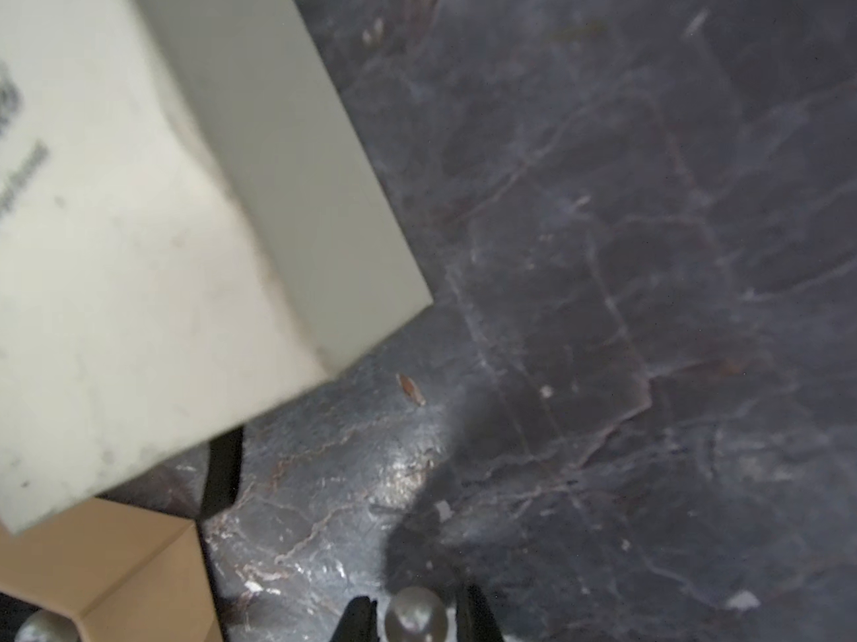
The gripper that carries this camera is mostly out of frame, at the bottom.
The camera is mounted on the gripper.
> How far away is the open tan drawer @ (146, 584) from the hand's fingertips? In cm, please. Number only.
6.3
